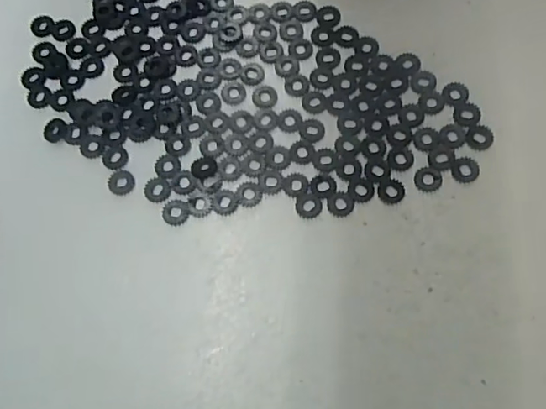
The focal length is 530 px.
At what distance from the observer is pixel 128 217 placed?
21.4cm

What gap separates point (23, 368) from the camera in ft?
0.656

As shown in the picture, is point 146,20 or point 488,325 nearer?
point 488,325

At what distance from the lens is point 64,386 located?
19.7cm

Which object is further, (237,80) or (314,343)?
(237,80)

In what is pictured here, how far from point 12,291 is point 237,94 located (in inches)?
4.80

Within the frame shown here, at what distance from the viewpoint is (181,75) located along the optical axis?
233 mm

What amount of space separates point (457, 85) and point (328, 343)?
4.68 inches

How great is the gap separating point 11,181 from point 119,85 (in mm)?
61

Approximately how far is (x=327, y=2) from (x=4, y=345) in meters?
0.198

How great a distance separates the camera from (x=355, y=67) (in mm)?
231

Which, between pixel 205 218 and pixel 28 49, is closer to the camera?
pixel 205 218

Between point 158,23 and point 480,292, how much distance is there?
0.179m

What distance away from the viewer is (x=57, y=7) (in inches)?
9.69

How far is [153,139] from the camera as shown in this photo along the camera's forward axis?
0.223 meters

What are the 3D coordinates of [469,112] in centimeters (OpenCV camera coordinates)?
(8.0, -3.8, 21.7)

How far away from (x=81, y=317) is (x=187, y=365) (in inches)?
1.84

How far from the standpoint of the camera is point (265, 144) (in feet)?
0.725

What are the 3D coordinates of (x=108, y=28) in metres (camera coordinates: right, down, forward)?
(-0.075, -0.080, 0.242)

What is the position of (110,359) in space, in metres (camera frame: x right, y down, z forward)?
(-0.062, 0.059, 0.199)

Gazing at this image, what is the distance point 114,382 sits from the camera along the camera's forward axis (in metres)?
0.197
